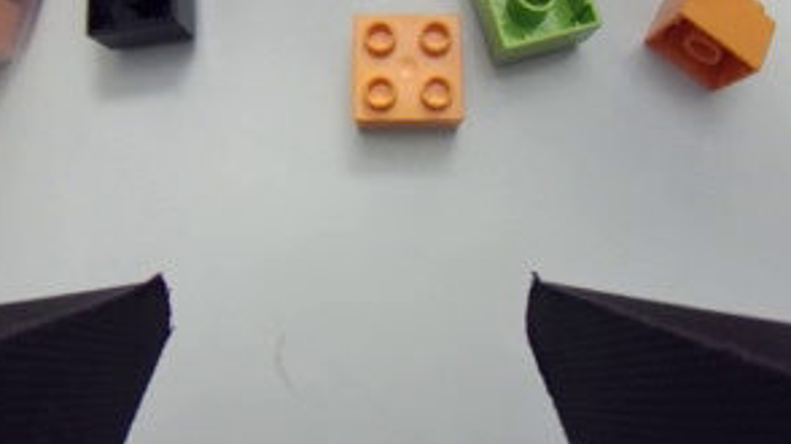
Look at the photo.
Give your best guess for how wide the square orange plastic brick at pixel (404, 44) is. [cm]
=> 3.1
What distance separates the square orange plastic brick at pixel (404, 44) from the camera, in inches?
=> 6.9
